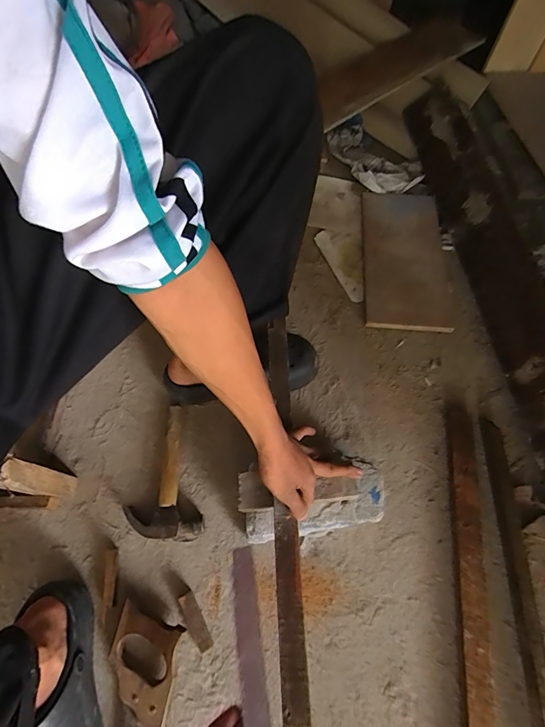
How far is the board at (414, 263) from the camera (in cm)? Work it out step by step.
Edges: (404, 194), (409, 331)
True size ≈ 30.4 cm
Size in pixels = √((409 - 404)² + (331 - 194)²) = 137 px
Focal length ≈ 380 px
Depth = focal length × true size / size in pixels = 380 × 30.4 / 137 = 84.3 cm
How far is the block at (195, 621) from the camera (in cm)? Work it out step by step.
Edges: (182, 594), (206, 651)
True size ≈ 9.0 cm
Size in pixels = √((206 - 182)² + (651 - 594)²) = 62 px
Depth = focal length × true size / size in pixels = 380 × 9.0 / 62 = 55.2 cm
